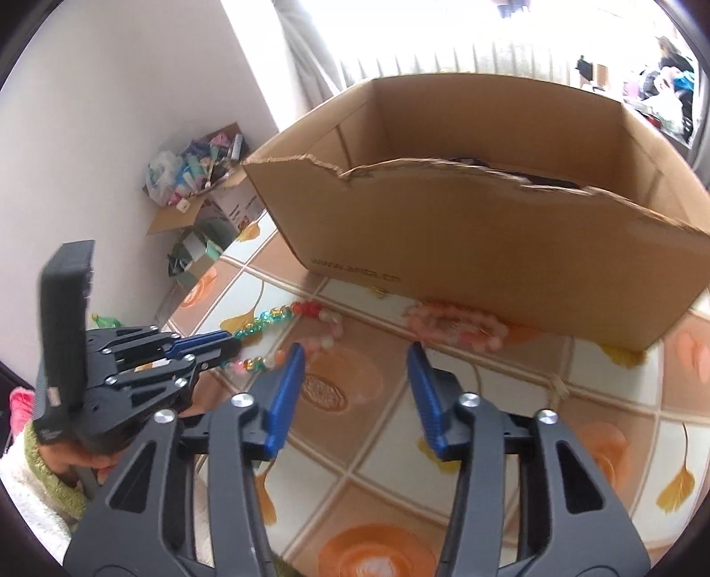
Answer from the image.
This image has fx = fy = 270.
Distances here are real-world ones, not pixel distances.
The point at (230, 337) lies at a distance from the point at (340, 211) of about 13 cm.
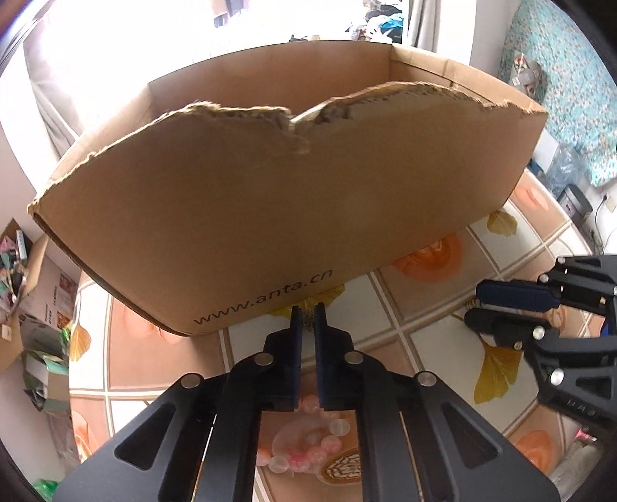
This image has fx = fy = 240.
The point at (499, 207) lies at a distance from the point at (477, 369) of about 15 cm.
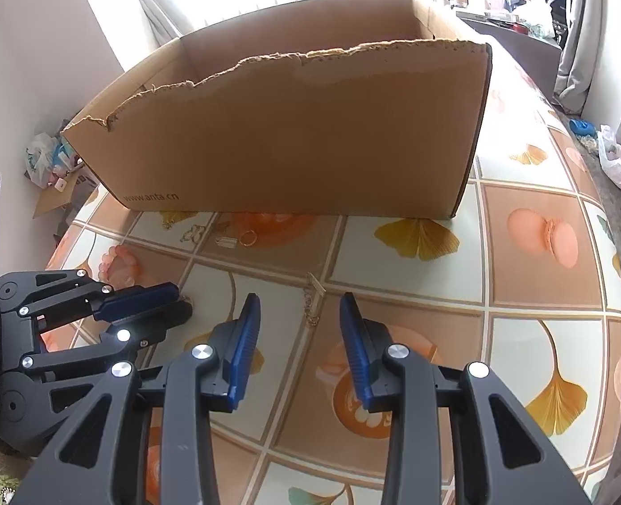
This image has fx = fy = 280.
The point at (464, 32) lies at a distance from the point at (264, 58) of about 9 cm.
